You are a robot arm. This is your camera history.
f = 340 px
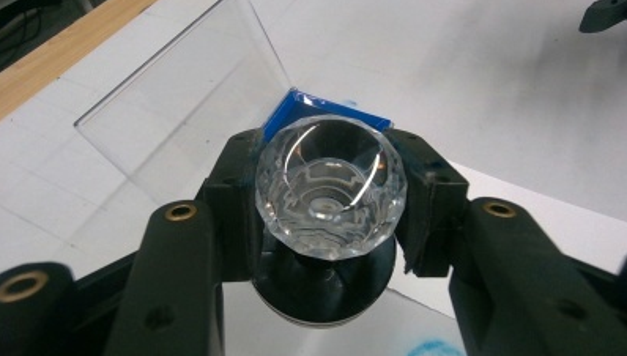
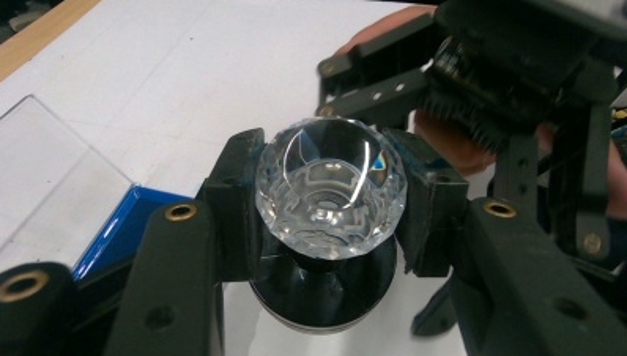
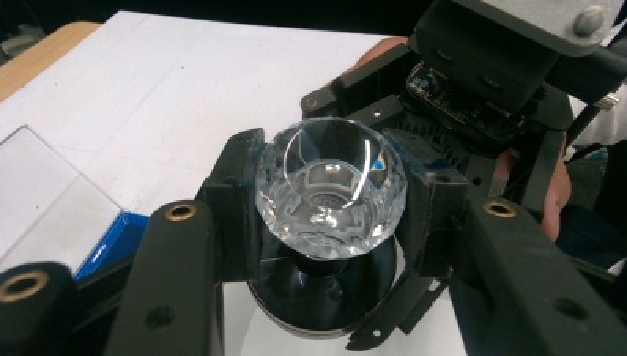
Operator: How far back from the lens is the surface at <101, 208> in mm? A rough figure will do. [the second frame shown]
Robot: approx. 254 mm
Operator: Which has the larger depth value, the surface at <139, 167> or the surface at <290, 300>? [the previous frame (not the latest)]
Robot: the surface at <139, 167>
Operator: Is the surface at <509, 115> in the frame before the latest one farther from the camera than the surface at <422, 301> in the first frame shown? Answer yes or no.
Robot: no
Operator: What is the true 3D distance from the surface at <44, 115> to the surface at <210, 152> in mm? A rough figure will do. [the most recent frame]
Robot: approx. 195 mm
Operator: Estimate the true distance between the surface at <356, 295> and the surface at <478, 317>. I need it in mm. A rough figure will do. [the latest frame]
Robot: approx. 40 mm
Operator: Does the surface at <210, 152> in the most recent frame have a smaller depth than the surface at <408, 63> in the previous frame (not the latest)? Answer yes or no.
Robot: no
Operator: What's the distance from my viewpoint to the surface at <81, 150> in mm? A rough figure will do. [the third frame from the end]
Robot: approx. 268 mm
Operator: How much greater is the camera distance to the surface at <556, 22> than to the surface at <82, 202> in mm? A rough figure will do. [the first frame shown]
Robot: approx. 99 mm
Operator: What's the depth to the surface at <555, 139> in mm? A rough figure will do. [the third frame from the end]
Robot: approx. 258 mm
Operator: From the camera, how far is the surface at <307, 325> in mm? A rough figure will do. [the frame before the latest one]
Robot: approx. 98 mm
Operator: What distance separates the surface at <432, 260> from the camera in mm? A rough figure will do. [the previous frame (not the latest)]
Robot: approx. 85 mm
